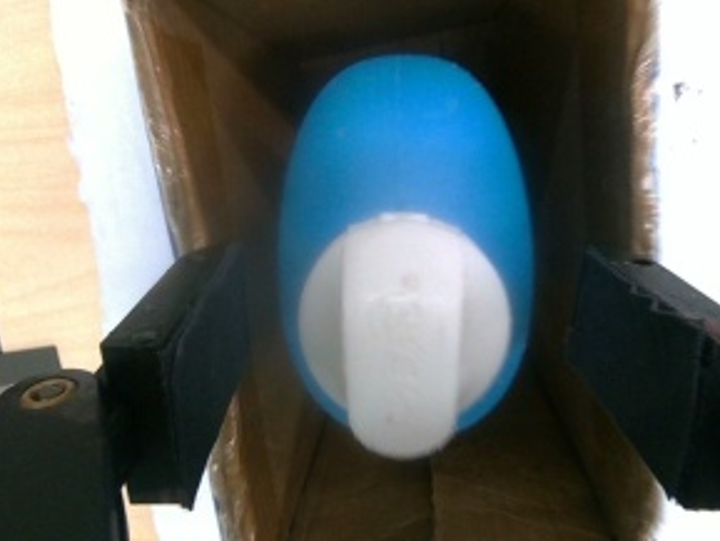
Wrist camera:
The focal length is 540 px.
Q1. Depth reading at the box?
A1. Roughly 0.156 m.

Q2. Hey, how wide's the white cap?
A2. Best guess: 0.032 m.

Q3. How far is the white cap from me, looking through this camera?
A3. Close to 0.075 m.

